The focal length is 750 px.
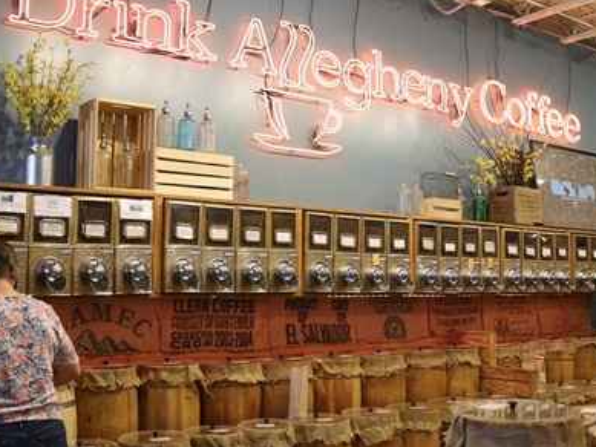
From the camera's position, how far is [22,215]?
12.2 ft

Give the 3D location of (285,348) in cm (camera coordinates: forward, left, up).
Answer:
(499, 8, -84)

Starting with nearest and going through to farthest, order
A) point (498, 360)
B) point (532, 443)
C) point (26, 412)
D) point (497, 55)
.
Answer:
point (532, 443) < point (26, 412) < point (498, 360) < point (497, 55)

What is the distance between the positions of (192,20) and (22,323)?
8.79ft

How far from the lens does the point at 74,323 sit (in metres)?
4.22

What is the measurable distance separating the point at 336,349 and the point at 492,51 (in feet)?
10.6

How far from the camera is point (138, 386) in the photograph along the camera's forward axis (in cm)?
395

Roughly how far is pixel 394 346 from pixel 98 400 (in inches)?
96.6

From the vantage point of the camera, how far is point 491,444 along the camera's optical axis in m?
1.92

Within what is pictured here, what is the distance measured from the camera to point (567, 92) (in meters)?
7.43

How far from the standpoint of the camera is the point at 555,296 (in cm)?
675

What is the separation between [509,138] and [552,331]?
5.93 ft

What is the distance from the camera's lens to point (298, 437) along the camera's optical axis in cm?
394

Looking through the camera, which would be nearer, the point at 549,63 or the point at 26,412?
the point at 26,412

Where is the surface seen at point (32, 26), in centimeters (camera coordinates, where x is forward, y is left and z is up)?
(430, 148, 110)

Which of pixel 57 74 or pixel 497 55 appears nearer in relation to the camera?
pixel 57 74

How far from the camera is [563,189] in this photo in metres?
6.87

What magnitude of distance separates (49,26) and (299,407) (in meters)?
2.57

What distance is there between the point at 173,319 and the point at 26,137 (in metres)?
1.34

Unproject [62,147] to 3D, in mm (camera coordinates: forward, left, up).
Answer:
(4354, 1340, 430)

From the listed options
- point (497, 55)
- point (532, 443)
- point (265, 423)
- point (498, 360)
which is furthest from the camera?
point (497, 55)

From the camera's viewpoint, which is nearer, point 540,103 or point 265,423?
point 265,423

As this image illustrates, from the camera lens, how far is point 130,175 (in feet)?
14.0
